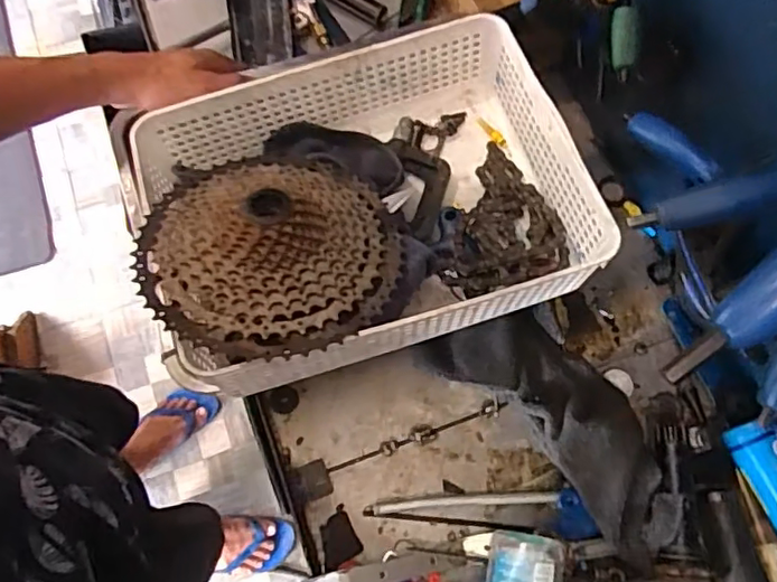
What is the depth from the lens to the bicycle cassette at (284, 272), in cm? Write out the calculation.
Edges: (133, 254), (403, 254)
Physical size across the view ≈ 19.5 cm
Apparent size = 403 − 133 = 270 px
Focal length ≈ 650 px
Depth = focal length × physical size / apparent size = 650 × 19.5 / 270 = 46.9 cm
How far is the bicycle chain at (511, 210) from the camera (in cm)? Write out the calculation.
Edges: (490, 141), (490, 292)
Physical size across the view ≈ 12.8 cm
Apparent size = 292 − 141 = 151 px
Depth = focal length × physical size / apparent size = 650 × 12.8 / 151 = 55.1 cm
